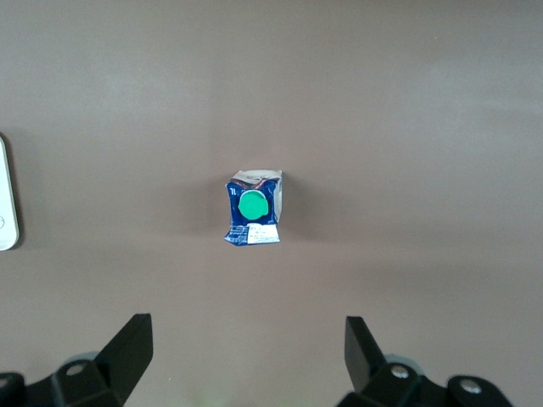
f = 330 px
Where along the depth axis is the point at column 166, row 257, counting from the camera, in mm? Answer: around 601 millimetres
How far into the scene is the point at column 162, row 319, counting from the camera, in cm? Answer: around 62.6 centimetres
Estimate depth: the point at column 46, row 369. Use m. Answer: around 0.654 metres
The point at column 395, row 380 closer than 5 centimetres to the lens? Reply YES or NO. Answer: NO
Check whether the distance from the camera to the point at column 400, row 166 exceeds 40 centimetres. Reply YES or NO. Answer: YES
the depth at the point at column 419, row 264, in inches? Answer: around 23.3 inches
